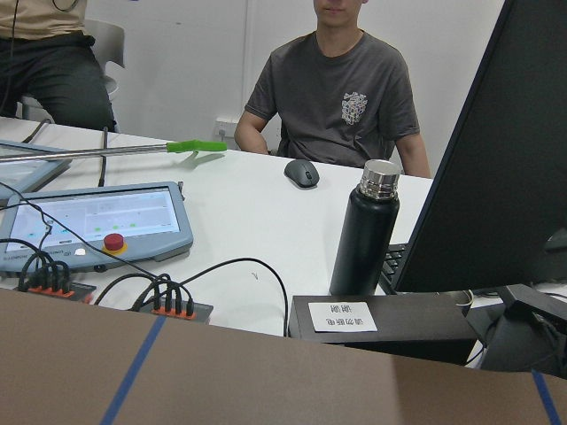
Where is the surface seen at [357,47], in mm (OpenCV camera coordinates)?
(222, -498, 1246)

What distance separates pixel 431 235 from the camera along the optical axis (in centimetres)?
42.6

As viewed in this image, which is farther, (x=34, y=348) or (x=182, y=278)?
(x=182, y=278)

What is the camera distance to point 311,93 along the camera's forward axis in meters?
1.30

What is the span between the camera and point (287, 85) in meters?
1.31

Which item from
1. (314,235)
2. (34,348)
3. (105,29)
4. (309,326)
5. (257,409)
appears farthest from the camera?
(105,29)

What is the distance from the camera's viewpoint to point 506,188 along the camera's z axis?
406 millimetres

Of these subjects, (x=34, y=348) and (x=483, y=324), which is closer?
(x=34, y=348)

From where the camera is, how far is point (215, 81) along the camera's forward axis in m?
2.21

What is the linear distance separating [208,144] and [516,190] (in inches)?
28.72

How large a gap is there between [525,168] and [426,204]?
0.325 ft

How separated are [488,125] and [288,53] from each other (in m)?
1.05

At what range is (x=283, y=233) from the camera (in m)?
0.79

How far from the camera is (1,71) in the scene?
1.30 meters

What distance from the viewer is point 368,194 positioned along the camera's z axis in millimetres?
551

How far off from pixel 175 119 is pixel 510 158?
219.0 centimetres

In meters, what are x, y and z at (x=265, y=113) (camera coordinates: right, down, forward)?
(-0.064, -0.327, 1.375)

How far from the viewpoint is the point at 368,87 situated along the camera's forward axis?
1246 mm

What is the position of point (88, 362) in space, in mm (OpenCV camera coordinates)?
(-186, 143, 387)

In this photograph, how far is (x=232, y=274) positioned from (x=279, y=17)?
5.624ft

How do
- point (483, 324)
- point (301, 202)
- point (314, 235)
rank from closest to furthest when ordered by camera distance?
point (483, 324)
point (314, 235)
point (301, 202)

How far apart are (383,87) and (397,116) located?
0.10 metres

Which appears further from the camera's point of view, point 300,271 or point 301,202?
point 301,202
